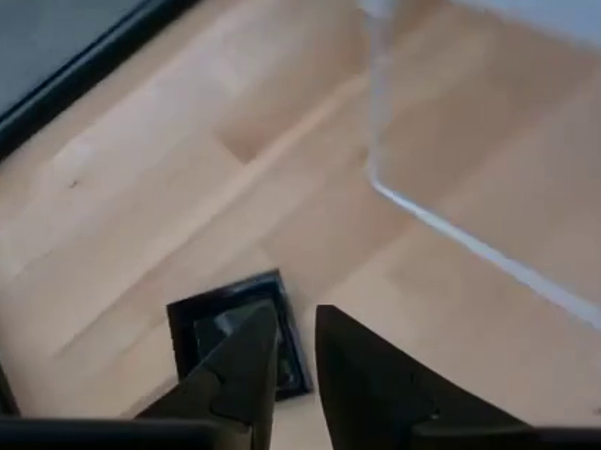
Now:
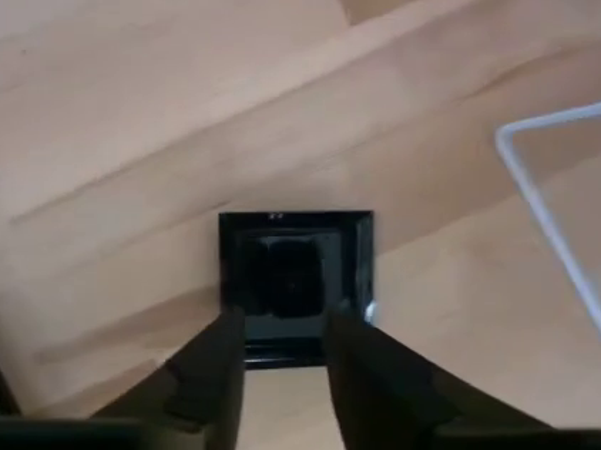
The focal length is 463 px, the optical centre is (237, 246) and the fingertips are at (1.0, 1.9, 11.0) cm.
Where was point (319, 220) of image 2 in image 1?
[250, 291]
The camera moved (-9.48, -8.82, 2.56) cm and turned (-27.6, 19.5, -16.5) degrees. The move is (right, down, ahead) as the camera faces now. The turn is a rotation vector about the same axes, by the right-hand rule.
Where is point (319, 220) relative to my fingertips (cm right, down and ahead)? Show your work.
Same point in image 1: (250, 291)
Lens distortion: small
Without the rotation = (250, 291) rotated by (27.6, -19.5, 16.5) degrees = (102, 32)
Parallax in x = 102 - 319 = -217 px
Pixels from centre = 102 - 237 = -135 px
Depth = (focal length * move right - pixels from centre * move ahead) / parallax = (463 * (-9.48) - (-135) * 2.56) / (-217) = (-4389.24 - (-345.6)) / (-217) = -4043.64 / (-217) = 18.6 cm
Right of the camera = (x - centre x) * depth / focal length = (319 - 237) * 18.6 / 463 = 3.3 cm
Down from the camera = (y - centre y) * depth / focal length = (220 - 246) * 18.6 / 463 = -1.0 cm
Offset = (right, down, depth) - fingertips = (3.3, -1.0, 18.6) - (1.0, 1.9, 11.0) = (2.3, -2.9, 7.6) cm
Between the fingers? no
